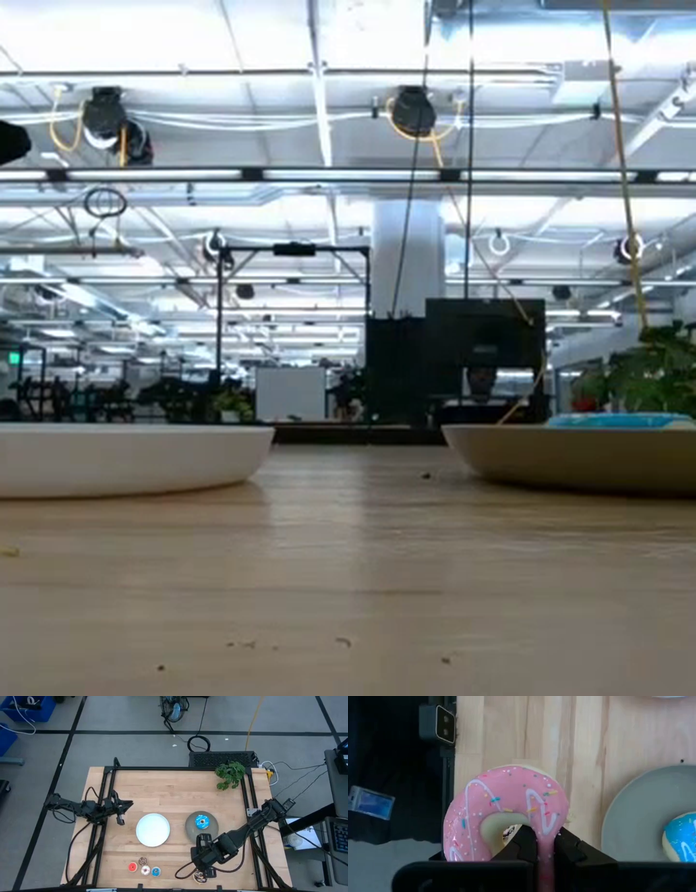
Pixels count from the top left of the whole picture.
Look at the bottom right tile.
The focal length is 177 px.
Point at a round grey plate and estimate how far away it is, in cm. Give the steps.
Location: (630, 812)
Endpoints: (606, 812), (684, 812)
Span in the image = 684 − 606 = 78 px
Real span ≈ 10.5 cm
Depth = focal length × real span / span in the image = 177 × 10.5 / 78 = 23.8 cm
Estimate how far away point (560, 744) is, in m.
0.252
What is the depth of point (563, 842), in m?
0.073
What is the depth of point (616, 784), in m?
0.248
